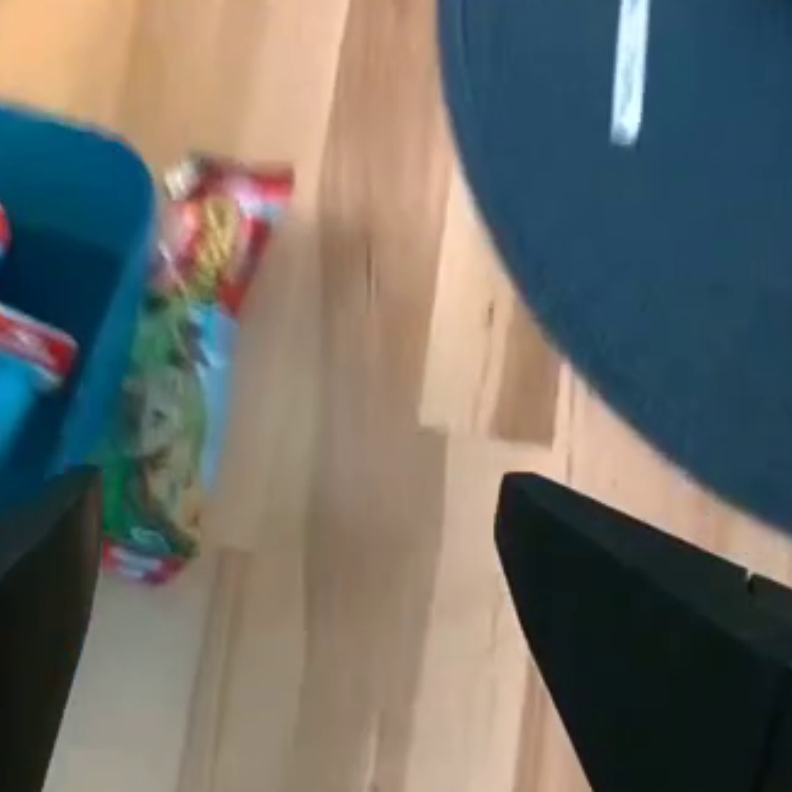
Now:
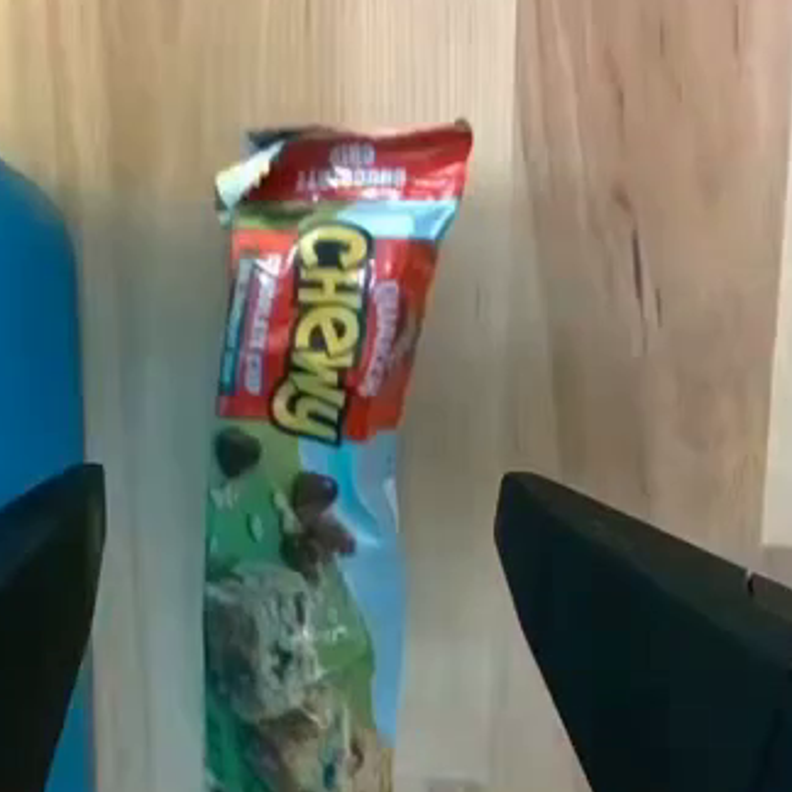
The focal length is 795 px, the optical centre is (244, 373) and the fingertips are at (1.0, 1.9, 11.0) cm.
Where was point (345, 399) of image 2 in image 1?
[216, 286]
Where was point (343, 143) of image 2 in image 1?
[236, 171]
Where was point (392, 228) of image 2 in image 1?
[248, 202]
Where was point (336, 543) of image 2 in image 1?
[199, 359]
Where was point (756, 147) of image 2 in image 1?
[429, 222]
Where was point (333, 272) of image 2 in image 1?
[221, 225]
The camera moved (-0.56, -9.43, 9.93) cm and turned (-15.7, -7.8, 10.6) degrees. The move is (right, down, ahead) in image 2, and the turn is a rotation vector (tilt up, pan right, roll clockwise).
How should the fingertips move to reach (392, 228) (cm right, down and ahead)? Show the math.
Match in image 1: (248, 202)
Lens distortion: small
Corrected for the turn = (248, 202) rotated by (15.7, 7.8, -10.6) degrees = (306, -56)
Parallax in y = -56 - 228 = -284 px
Pixels from centre = -56 - 373 = -429 px
Depth = (focal length * move down - pixels from centre * move ahead) / parallax = (795 * (-9.43) - (-429) * 9.93) / (-284) = (-7496.85 - (-4259.97)) / (-284) = -3236.88 / (-284) = 11.4 cm
Right of the camera = (x - centre x) * depth / focal length = (392 - 244) * 11.4 / 795 = 2.1 cm
Down from the camera = (y - centre y) * depth / focal length = (228 - 373) * 11.4 / 795 = -2.1 cm
Offset = (right, down, depth) - fingertips = (2.1, -2.1, 11.4) - (1.0, 1.9, 11.0) = (1.1, -4.0, 0.4) cm
Between the fingers? no
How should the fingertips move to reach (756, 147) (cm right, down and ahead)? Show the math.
Match in image 1: (429, 222)
Lens distortion: small
Corrected for the turn = (429, 222) rotated by (15.7, 7.8, -10.6) degrees = (516, -83)
Parallax in x = 516 - 756 = -240 px
Pixels from centre = 516 - 244 = 272 px
Depth = (focal length * move right - pixels from centre * move ahead) / parallax = (795 * (-0.56) - 272 * 9.93) / (-240) = (-445.2 - 2700.96) / (-240) = -3146.16 / (-240) = 13.1 cm
Right of the camera ~ 8.6 cm
Down from the camera ~ -3.8 cm
Offset = (right, down, depth) - fingertips = (8.6, -3.8, 13.1) - (1.0, 1.9, 11.0) = (7.6, -5.7, 2.1) cm
Between the fingers? no
